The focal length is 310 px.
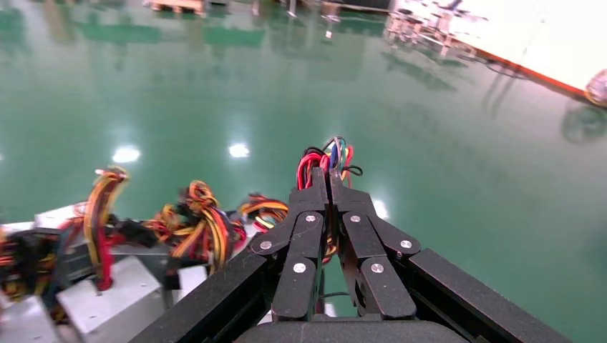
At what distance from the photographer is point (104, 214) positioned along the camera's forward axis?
0.358 metres

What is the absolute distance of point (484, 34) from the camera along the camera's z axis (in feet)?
17.450

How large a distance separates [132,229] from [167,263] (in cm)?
6.1

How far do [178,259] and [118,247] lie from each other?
0.251 feet

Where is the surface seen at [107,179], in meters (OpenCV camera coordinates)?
(-0.239, 0.005, 0.374)

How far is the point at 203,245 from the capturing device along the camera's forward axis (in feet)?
1.330

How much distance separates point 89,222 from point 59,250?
1.77 inches

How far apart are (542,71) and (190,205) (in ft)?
19.647

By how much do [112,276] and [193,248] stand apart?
9.1cm

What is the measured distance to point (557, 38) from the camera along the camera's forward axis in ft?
14.999

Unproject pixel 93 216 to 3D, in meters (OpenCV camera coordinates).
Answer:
(-0.240, 0.048, 0.350)

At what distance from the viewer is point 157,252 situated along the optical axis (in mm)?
385

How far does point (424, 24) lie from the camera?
19.270ft

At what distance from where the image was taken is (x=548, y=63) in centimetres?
468.5

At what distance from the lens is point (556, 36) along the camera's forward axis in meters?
4.577

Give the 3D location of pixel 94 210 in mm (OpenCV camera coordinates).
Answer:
(-240, 41, 352)

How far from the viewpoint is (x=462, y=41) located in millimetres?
5674
